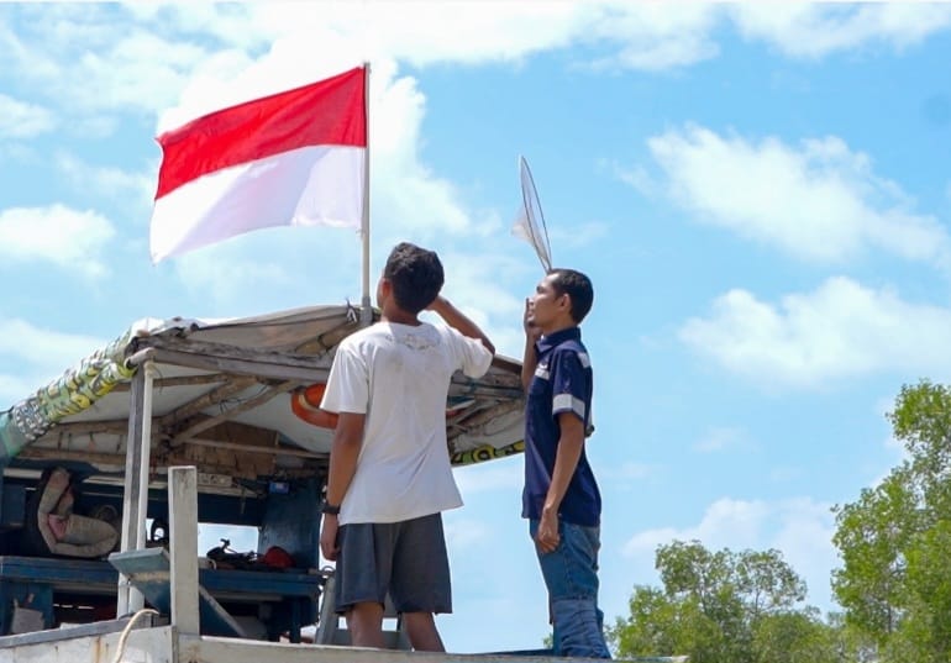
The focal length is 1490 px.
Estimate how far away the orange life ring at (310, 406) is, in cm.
764.5
